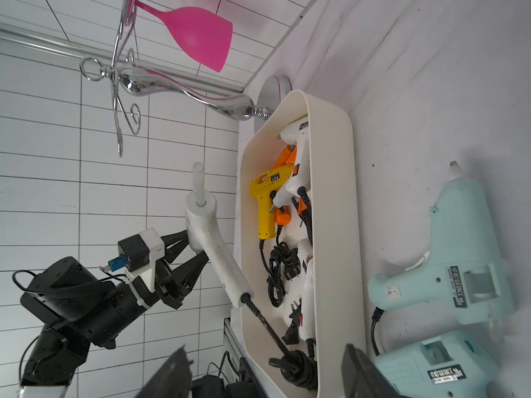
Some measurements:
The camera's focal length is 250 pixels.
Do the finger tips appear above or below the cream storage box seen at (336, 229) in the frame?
In the frame, the finger tips are below the cream storage box seen at (336, 229).
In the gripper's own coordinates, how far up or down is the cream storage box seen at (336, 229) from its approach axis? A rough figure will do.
The up/down offset of the cream storage box seen at (336, 229) from the tool axis, in the gripper frame, is 4 centimetres down.
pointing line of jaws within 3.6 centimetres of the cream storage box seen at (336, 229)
No.
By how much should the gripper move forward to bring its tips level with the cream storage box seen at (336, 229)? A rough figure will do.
Projected onto the approach axis, the distance from the fingertips to the cream storage box seen at (336, 229) comes to 18 centimetres.
